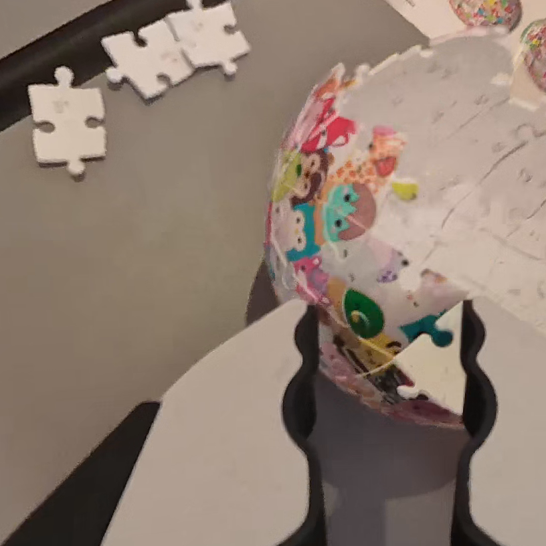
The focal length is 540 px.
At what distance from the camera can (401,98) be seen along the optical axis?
0.478ft

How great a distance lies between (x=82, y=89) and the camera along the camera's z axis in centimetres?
25.1

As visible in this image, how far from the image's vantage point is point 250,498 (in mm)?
74

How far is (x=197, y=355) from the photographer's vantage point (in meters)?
0.227

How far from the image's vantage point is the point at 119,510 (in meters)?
0.076

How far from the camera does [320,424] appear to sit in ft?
0.736

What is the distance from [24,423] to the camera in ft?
0.695

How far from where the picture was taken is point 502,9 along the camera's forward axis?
303 mm

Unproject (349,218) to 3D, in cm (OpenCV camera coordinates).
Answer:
(2.0, -1.2, 13.5)

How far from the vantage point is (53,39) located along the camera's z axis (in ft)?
0.840
